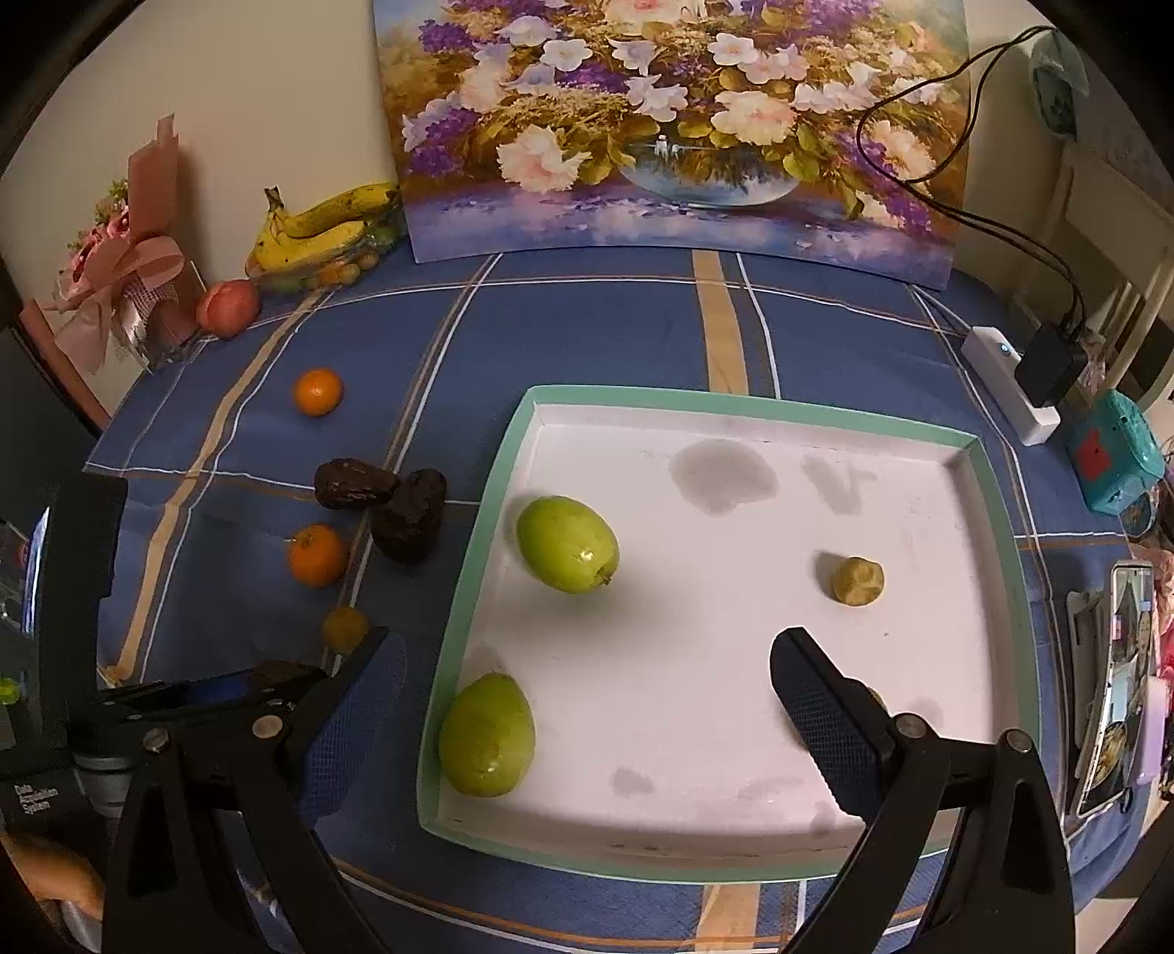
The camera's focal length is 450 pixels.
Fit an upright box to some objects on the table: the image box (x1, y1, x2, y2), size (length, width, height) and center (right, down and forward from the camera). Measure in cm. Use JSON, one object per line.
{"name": "small orange fruit", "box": [288, 524, 348, 588], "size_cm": [3.1, 2.8, 2.7], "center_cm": [-14.7, 4.4, 21.5]}
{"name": "dried red date", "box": [371, 469, 447, 565], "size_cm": [5.3, 3.1, 2.7], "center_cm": [-9.0, 1.9, 22.5]}

